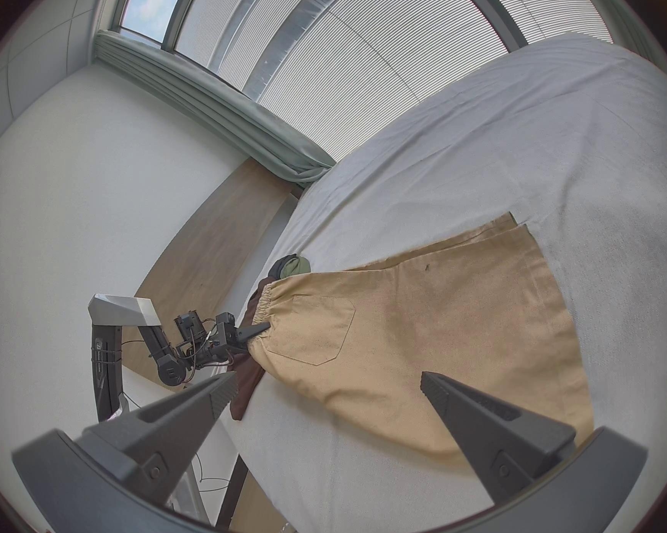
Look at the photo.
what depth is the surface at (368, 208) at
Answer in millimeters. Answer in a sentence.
The surface at (368, 208) has a depth from the camera of 511 millimeters.
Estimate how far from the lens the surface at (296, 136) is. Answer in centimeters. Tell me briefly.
The surface at (296, 136) sits 113.9 centimeters from the camera.
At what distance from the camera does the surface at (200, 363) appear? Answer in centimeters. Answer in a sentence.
The surface at (200, 363) lies at roughly 35.5 centimeters from the camera.
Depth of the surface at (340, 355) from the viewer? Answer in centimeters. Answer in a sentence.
The range from the camera to the surface at (340, 355) is 26.7 centimeters.
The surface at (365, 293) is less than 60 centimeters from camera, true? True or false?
True
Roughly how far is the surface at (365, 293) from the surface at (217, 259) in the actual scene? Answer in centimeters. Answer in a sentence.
The segment joining the surface at (365, 293) and the surface at (217, 259) has a length of 91.1 centimeters.
